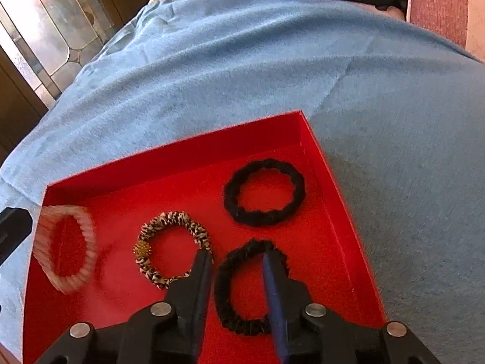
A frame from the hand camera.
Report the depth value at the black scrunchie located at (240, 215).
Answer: 0.184 metres
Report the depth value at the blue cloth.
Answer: 0.165 metres
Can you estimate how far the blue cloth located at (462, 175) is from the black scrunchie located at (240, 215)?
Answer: 0.189 metres
